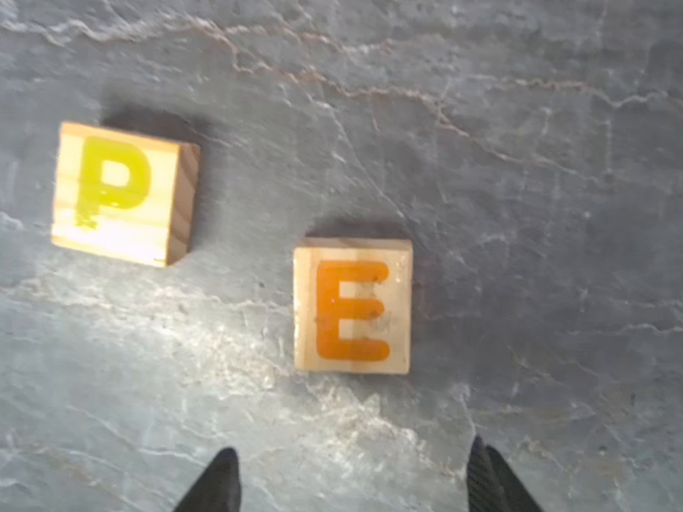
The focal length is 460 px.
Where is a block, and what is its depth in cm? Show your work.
Location: (350, 274)
Edge pixels: (294, 304), (410, 307)
Size in the image = √((410 − 294)² + (307 − 304)²) = 116 px
Physical size ≈ 2.8 cm
Depth = focal length × physical size ÷ size in the image = 460 × 2.8 ÷ 116 = 11.1 cm
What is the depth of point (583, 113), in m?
0.12
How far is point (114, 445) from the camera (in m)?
0.14
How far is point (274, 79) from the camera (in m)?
0.12
